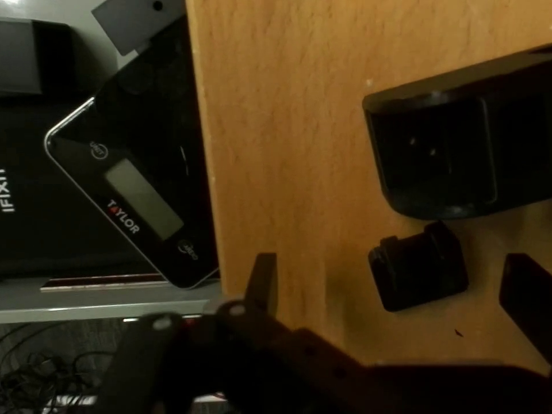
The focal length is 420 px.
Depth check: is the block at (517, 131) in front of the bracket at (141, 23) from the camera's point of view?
yes
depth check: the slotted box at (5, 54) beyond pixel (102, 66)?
no
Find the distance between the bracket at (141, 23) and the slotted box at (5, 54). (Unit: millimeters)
The Euclidean distance from the bracket at (141, 23) to the slotted box at (5, 54) measures 84 millimeters.
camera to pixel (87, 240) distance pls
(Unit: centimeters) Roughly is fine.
The z-distance from the camera to pixel (87, 240) is 33 centimeters.
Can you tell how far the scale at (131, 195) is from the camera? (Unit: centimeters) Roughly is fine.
The camera is separated from the scale at (131, 195) by 31 centimeters.
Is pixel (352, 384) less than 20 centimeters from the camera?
yes
